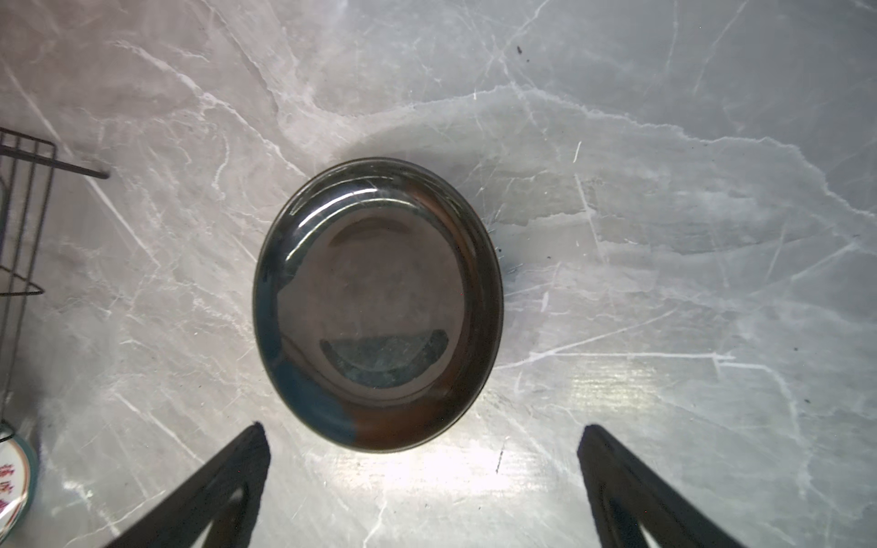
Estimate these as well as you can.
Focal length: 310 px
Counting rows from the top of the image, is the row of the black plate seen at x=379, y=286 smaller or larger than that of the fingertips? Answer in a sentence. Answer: The row number is smaller for the black plate seen at x=379, y=286.
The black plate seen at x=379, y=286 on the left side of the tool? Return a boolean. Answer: true
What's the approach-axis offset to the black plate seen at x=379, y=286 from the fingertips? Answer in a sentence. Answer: In the pointing direction, the distance still to close between the jaws and the black plate seen at x=379, y=286 is 10.0 centimetres.
